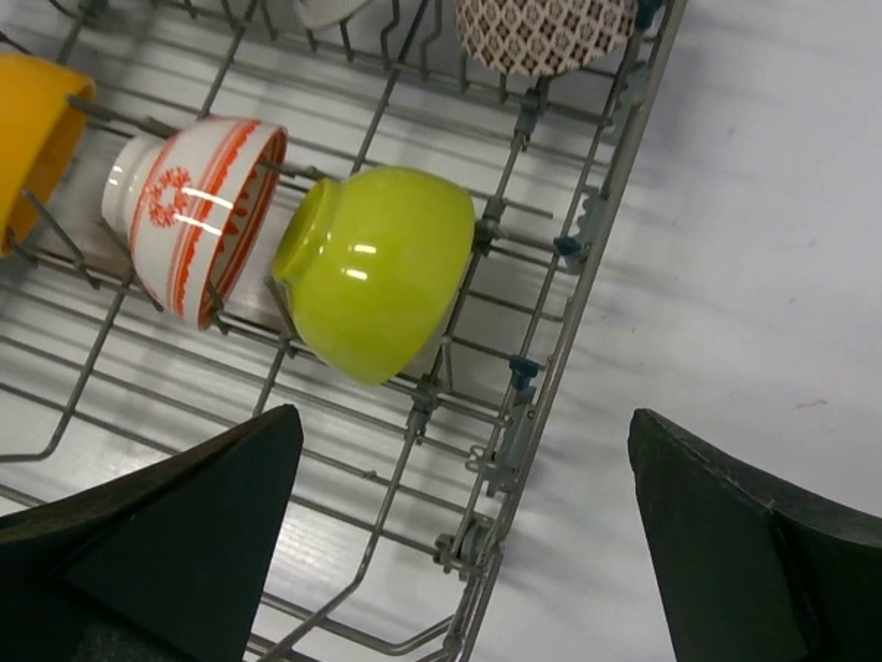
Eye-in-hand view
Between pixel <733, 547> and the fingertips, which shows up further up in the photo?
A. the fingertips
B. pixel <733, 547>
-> A
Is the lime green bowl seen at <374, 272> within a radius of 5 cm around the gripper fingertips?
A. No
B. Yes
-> A
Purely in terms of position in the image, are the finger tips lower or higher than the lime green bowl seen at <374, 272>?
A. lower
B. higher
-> A
